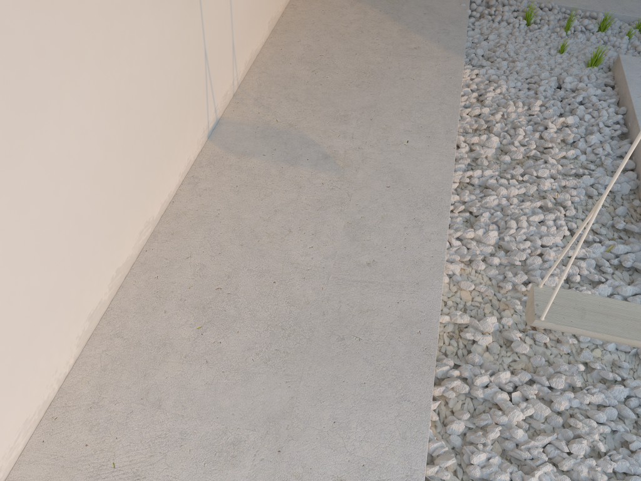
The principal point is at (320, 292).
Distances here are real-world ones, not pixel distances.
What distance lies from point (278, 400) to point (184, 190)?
3.31ft

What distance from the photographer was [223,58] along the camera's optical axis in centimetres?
242

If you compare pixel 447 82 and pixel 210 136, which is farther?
pixel 447 82

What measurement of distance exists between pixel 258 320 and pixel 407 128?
129 centimetres

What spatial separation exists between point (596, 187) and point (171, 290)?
188cm

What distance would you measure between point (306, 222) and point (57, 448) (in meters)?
1.14

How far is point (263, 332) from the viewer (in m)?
1.79

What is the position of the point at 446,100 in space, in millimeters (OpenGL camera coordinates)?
(624, 956, -2749)

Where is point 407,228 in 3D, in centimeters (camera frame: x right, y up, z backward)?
(34, 25, -214)

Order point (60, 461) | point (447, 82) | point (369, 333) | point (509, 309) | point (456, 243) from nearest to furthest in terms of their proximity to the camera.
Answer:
point (60, 461) → point (369, 333) → point (509, 309) → point (456, 243) → point (447, 82)

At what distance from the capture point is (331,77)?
2.82 metres

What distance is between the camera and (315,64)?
2.90 meters

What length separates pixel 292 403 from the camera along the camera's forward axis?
1633 mm

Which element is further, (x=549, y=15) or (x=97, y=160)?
(x=549, y=15)

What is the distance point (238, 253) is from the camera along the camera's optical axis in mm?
2002

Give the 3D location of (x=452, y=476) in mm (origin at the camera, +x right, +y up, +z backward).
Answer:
(376, -524, -1578)

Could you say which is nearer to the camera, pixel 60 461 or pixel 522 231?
pixel 60 461

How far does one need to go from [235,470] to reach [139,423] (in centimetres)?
31

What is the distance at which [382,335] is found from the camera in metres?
1.81

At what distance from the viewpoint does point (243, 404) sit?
162 centimetres

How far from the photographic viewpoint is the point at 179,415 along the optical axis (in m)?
1.59

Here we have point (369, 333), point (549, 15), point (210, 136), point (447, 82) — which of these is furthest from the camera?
point (549, 15)

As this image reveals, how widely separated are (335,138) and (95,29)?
125 centimetres
